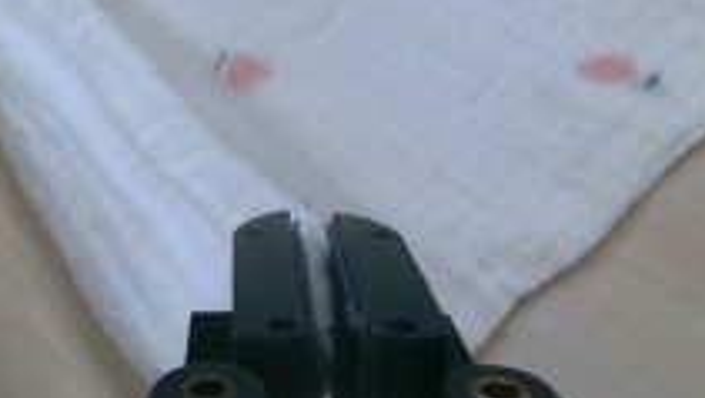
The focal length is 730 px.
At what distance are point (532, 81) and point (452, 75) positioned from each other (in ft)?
0.076

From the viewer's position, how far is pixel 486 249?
7.33 inches

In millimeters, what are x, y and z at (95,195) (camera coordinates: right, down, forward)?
(-66, -1, 179)

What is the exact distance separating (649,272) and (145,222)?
4.65 inches

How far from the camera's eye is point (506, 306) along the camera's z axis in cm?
17.5

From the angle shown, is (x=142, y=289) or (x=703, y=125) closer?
(x=142, y=289)

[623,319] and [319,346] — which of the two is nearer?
[319,346]

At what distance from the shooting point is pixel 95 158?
184mm

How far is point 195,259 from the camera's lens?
0.164m

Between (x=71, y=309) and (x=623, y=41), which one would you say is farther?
(x=623, y=41)

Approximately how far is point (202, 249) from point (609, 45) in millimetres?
139

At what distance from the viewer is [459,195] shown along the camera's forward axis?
7.81 inches

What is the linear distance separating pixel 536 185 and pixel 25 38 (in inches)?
6.08

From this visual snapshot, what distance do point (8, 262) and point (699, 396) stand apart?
0.585 feet

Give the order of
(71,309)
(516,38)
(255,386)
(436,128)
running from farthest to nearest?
(516,38), (436,128), (71,309), (255,386)

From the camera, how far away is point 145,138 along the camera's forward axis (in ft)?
0.623

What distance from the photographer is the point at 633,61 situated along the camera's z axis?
0.223 metres

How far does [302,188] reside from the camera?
0.679ft

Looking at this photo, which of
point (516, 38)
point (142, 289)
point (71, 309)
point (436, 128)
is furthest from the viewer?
point (516, 38)

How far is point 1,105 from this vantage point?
20.4 cm

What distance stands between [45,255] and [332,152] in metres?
0.089

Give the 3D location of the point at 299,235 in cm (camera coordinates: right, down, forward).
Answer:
(-0.8, 0.6, 10.9)

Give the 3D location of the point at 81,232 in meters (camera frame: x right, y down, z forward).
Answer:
(-0.069, 0.008, 0.177)
